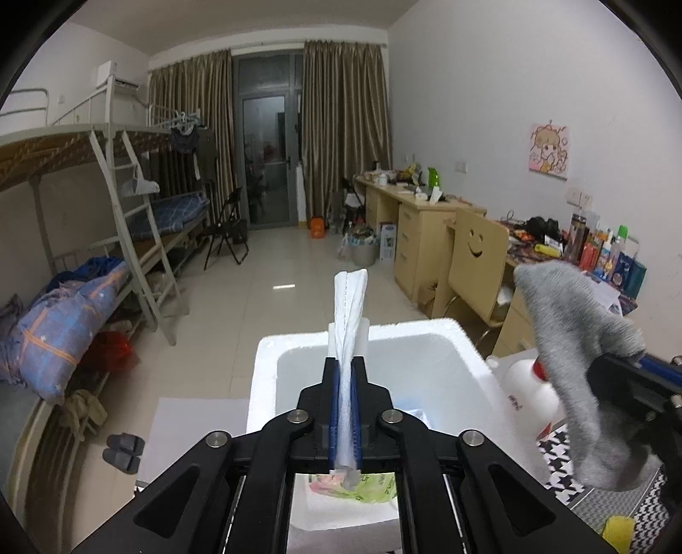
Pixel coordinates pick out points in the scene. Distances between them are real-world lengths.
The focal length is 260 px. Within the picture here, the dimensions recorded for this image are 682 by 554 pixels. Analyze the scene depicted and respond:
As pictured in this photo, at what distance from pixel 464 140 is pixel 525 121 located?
697mm

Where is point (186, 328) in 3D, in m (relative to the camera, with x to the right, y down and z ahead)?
(-1.119, 0.225, 1.631)

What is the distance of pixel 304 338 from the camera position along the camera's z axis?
0.699 ft

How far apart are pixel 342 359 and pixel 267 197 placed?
371.9 cm

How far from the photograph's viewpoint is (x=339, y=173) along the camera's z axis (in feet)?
10.58

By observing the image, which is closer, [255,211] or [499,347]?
[499,347]

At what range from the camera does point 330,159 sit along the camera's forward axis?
3.08 metres

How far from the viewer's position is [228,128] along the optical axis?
263.1cm

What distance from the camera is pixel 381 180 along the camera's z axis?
234.3 cm

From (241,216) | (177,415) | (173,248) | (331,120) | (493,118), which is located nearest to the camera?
(177,415)

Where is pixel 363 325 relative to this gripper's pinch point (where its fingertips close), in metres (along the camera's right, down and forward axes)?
(0.011, -0.020, 0.006)

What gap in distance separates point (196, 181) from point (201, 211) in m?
0.50

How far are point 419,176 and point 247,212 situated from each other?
7.715 ft

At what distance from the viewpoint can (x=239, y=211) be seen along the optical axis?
329.0 centimetres

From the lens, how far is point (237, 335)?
5.263 feet

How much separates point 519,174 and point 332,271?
5.695 ft

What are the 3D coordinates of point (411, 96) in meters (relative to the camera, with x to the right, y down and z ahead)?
(0.774, -2.283, 2.278)

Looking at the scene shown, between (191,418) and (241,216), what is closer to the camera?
(191,418)

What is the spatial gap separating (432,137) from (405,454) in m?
2.74

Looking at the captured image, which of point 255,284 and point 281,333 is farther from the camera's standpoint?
point 255,284

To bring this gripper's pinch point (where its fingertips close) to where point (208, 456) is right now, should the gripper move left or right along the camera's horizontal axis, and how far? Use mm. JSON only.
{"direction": "left", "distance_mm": 37}

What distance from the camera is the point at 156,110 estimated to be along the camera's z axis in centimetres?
215.0

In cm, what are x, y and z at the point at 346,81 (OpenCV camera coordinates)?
(4.6, -280.4, 256.3)

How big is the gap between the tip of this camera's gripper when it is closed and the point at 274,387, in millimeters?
67

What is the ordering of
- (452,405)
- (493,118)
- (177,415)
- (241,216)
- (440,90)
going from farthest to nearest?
(241,216)
(440,90)
(493,118)
(177,415)
(452,405)

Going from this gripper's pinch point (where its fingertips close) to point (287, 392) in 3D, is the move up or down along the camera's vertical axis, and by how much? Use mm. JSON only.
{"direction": "down", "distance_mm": 36}

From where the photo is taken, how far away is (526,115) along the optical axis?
3.229 feet
